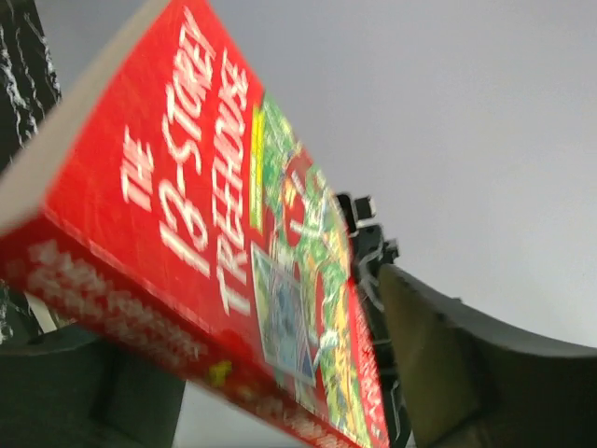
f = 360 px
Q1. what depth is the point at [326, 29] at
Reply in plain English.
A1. The distance between the lens and the point at [326, 29] is 61.4 cm.

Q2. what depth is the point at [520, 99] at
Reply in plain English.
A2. The distance between the lens and the point at [520, 99] is 56.9 cm.

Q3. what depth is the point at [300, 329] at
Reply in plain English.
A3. The distance between the lens and the point at [300, 329] is 12.0 cm.

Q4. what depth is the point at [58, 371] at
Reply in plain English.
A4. The distance between the lens and the point at [58, 371] is 5.7 cm.

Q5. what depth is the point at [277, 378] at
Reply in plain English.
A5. The distance between the lens and the point at [277, 378] is 9.6 cm.

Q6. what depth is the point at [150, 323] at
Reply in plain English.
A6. The distance between the lens and the point at [150, 323] is 6.7 cm.

